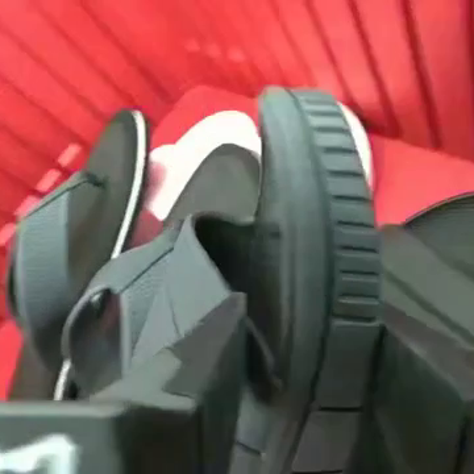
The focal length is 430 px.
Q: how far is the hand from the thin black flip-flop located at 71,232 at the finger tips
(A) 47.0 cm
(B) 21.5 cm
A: B
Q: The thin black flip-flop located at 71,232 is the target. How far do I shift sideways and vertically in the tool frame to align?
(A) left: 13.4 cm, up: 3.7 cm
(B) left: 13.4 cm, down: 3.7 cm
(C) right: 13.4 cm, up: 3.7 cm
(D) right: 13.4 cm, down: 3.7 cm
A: B
